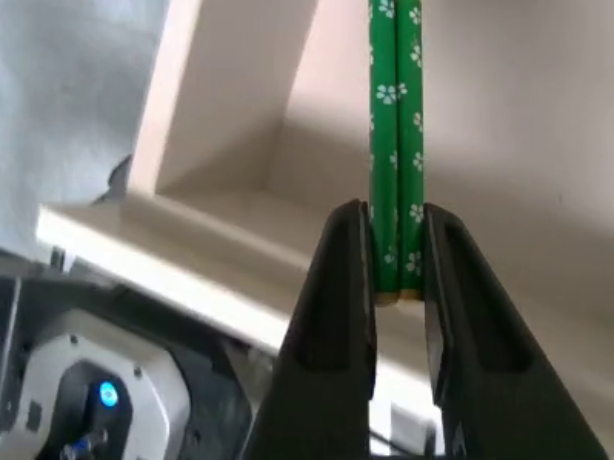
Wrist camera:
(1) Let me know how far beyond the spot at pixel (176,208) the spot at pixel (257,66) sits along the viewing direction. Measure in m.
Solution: around 0.046 m
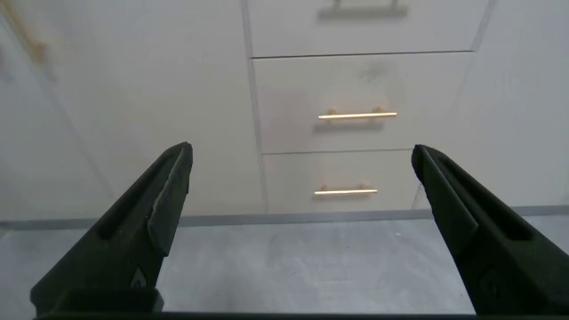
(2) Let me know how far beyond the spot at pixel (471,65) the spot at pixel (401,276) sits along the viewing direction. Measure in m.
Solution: around 0.156 m
